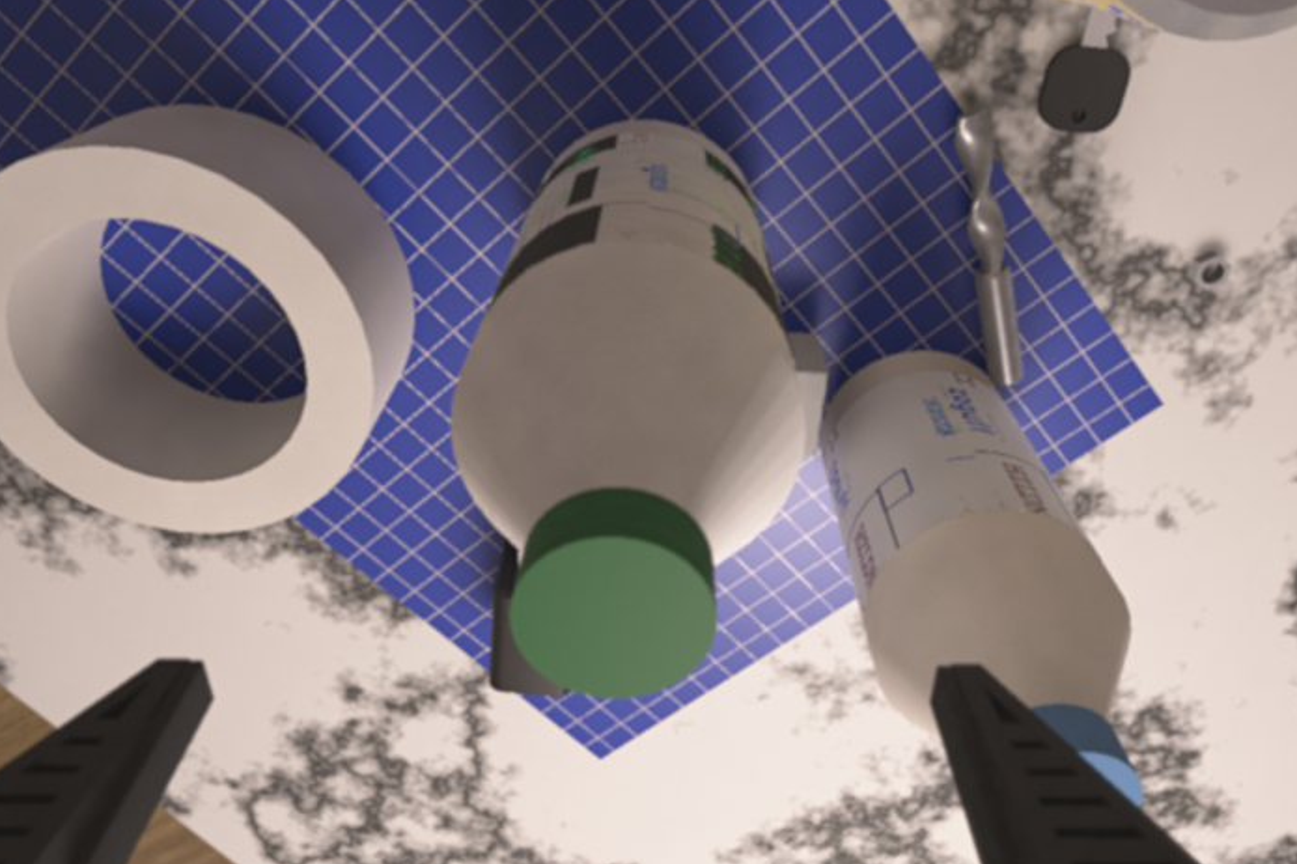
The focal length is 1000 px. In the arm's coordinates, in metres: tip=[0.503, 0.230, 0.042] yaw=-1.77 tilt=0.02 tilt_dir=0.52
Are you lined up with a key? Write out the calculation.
Key: pixel (1085, 81)
Going straight down, the gripper lands at: (584, 614)
Offset right in the image ≈ 0.123 m
Offset up in the image ≈ 0.046 m
Image right, in the arm's axes = (cos(yaw), sin(yaw)) = (cos(-1.77), sin(-1.77)) = (-0.198, -0.980)
Image up, in the arm's axes = (-sin(yaw), cos(yaw)) = (0.980, -0.198)
Move = offset right * image right + offset up * image up = 0.123 * (-0.198, -0.980) + 0.046 * (0.980, -0.198) = (0.021, -0.130) m
Target = tip + move = (0.503, 0.230) + (0.021, -0.130) = (0.524, 0.100) m
Length of the move = sqrt(0.021^2 + (-0.130)^2) = 0.132 m
Lined up (within 0.02 m)? 0.132 >= 0.02, so no
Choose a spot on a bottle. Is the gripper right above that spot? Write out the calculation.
Bottle: pixel (629, 405)
Going straight down, the gripper lands at: (584, 614)
Offset right in the image ≈ 0.005 m
Offset up in the image ≈ 0.017 m
Image right, in the arm's axes = (cos(yaw), sin(yaw)) = (cos(-1.77), sin(-1.77)) = (-0.198, -0.980)
Image up, in the arm's axes = (-sin(yaw), cos(yaw)) = (0.980, -0.198)
Move = offset right * image right + offset up * image up = 0.005 * (-0.198, -0.980) + 0.017 * (0.980, -0.198) = (0.016, -0.008) m
Target = tip + move = (0.503, 0.230) + (0.016, -0.008) = (0.519, 0.222) m
Length of the move = sqrt(0.016^2 + (-0.008)^2) = 0.018 m
Lined up (within 0.02 m)? 0.018 < 0.02, so yes
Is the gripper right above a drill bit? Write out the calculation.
Drill bit: pixel (990, 250)
Going straight down, the gripper lands at: (584, 614)
Offset right in the image ≈ 0.104 m
Offset up in the image ≈ 0.000 m
Image right, in the arm's axes = (cos(yaw), sin(yaw)) = (cos(-1.77), sin(-1.77)) = (-0.198, -0.980)
Image up, in the arm's axes = (-sin(yaw), cos(yaw)) = (0.980, -0.198)
Move = offset right * image right + offset up * image up = 0.104 * (-0.198, -0.980) + 0.000 * (0.980, -0.198) = (-0.021, -0.102) m
Target = tip + move = (0.503, 0.230) + (-0.021, -0.102) = (0.482, 0.128) m
Length of the move = sqrt((-0.021)^2 + (-0.102)^2) = 0.104 m
Lined up (within 0.02 m)? 0.104 >= 0.02, so no
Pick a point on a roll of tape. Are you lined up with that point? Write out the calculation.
Roll of tape: pixel (97, 383)
Going straight down, the gripper lands at: (584, 614)
Offset right in the image ≈ -0.155 m
Offset up in the image ≈ -0.042 m (measured parallel to the ground, though from here the point appears above the landing spot)
Image right, in the arm's axes = (cos(yaw), sin(yaw)) = (cos(-1.77), sin(-1.77)) = (-0.198, -0.980)
Image up, in the arm's axes = (-sin(yaw), cos(yaw)) = (0.980, -0.198)
Move = offset right * image right + offset up * image up = -0.155 * (-0.198, -0.980) + (-0.042) * (0.980, -0.198) = (-0.010, 0.160) m
Target = tip + move = (0.503, 0.230) + (-0.010, 0.160) = (0.493, 0.390) m
Length of the move = sqrt((-0.010)^2 + 0.160^2) = 0.160 m
Lined up (within 0.02 m)? 0.160 >= 0.02, so no
